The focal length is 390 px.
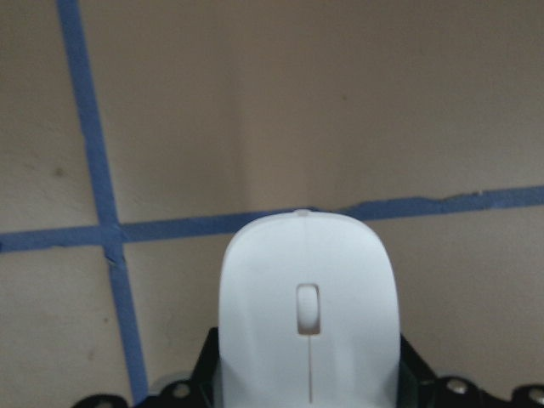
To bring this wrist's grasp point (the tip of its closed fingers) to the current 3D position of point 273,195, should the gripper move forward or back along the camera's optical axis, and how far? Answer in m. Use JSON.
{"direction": "forward", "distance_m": 0.033}

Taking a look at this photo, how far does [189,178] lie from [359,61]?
9.7cm

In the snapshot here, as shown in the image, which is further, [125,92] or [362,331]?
[125,92]

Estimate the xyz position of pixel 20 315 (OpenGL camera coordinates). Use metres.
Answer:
(-0.133, -0.059, -0.202)

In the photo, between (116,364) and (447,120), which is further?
(116,364)

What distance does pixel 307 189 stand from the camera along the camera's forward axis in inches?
7.58

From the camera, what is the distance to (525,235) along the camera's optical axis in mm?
200

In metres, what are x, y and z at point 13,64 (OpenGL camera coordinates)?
(-0.120, 0.062, -0.177)

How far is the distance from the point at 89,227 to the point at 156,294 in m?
0.05

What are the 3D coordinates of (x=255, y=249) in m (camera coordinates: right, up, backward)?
(-0.007, -0.015, -0.125)

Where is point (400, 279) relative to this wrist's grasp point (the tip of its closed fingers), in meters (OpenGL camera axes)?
(0.053, 0.020, -0.043)

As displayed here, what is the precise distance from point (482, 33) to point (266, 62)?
100 millimetres

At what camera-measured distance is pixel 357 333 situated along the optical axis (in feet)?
0.41

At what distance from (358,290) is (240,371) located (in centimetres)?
4.6

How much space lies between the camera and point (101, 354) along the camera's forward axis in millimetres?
208

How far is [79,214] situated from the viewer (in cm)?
19.2

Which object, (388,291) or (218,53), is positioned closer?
(388,291)

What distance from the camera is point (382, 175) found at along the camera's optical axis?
0.19 meters

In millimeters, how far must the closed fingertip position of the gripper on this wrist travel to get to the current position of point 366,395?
37

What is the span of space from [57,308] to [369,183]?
0.562ft

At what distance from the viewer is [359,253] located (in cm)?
12.7

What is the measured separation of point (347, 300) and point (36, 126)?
16.1cm

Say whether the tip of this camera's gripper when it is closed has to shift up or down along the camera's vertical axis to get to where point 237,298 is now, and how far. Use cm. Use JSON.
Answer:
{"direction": "up", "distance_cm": 2.9}

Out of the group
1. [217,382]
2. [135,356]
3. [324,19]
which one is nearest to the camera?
[217,382]

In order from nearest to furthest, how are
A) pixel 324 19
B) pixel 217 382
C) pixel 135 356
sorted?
pixel 217 382
pixel 324 19
pixel 135 356

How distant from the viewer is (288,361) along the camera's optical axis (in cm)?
12.6

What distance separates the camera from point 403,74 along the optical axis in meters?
0.18
